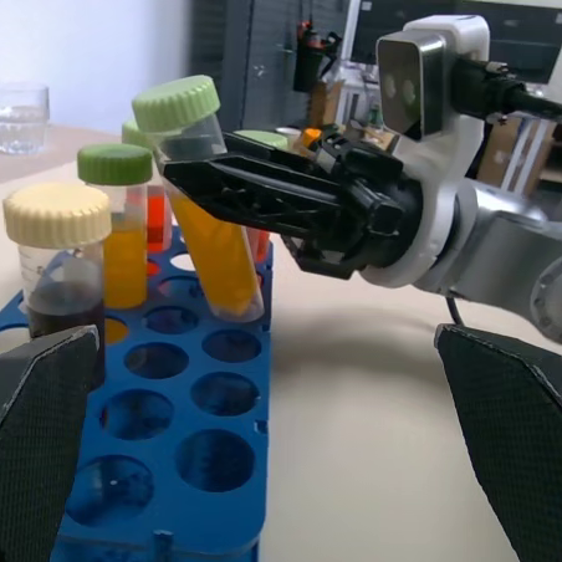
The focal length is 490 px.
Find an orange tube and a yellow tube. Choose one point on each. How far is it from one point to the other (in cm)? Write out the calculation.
Orange tube: at (122, 243), depth ≈ 24.3 cm
Yellow tube: at (204, 235), depth ≈ 23.0 cm
Offset across the image ≈ 4.1 cm
Depth offset = 24.3 - 23.0 = 1.3 cm
Straight-line distance = √(offset across the image² + depth offset²) = √(4.1² + 1.3²) = 4.3 cm
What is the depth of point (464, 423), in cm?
9.2
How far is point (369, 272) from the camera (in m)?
0.256
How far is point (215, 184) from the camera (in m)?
0.203
